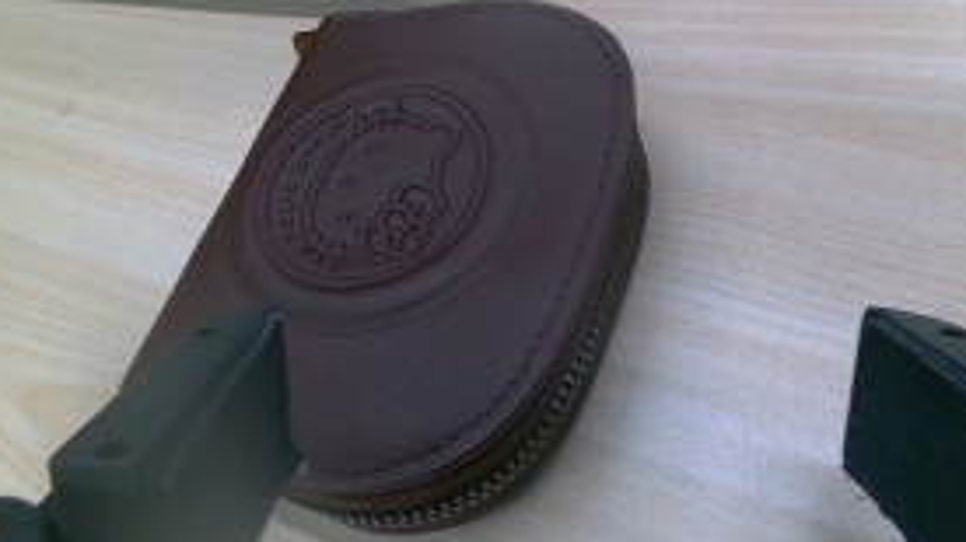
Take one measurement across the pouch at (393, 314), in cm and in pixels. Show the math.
Actual size ≈ 10.7 cm
Edge pixels: (297, 497), (555, 8)
Size in the image = √((555 − 297)² + (497 − 8)²) = 553 px
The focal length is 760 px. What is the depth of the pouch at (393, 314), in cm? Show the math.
Depth = focal length × actual size / size in the image = 760 × 10.7 / 553 = 14.7 cm
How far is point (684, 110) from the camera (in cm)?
16.7
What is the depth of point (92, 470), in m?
0.064
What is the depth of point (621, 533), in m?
0.131
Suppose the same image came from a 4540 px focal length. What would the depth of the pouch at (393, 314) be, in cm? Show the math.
Depth = focal length × actual size / size in the image = 4540 × 10.7 / 553 = 87.8 cm
